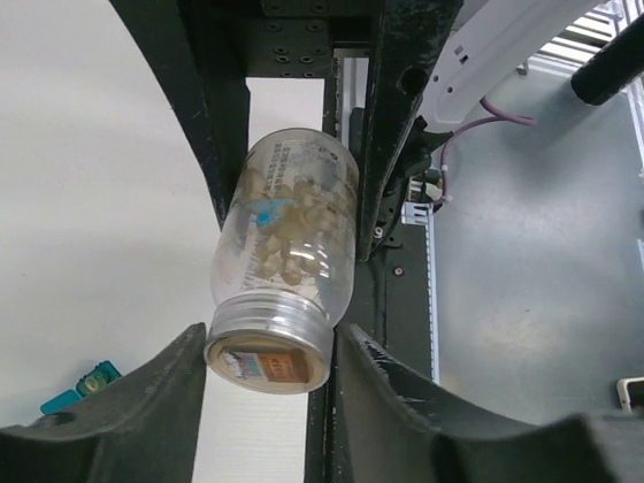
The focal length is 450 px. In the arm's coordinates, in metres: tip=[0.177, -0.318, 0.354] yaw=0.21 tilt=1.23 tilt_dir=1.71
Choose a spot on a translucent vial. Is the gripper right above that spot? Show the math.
Translucent vial: pixel (284, 258)
Where the gripper would land: (274, 332)
Offset right in the picture ≈ 0.000 m
Offset up in the picture ≈ 0.021 m
Picture right, in the arm's axes = (cos(yaw), sin(yaw)) = (cos(0.21), sin(0.21)) = (0.978, 0.208)
Picture up, in the arm's axes = (-sin(yaw), cos(yaw)) = (-0.208, 0.978)
Move = offset right × picture right + offset up × picture up = 0.000 × (0.978, 0.208) + 0.021 × (-0.208, 0.978) = (-0.004, 0.021) m
Target = tip + move = (0.177, -0.318) + (-0.004, 0.021) = (0.173, -0.297) m
Length of the move = √((-0.004)² + 0.021²) = 0.021 m
Lined up (within 0.02 m)? 0.021 ≥ 0.02, so no
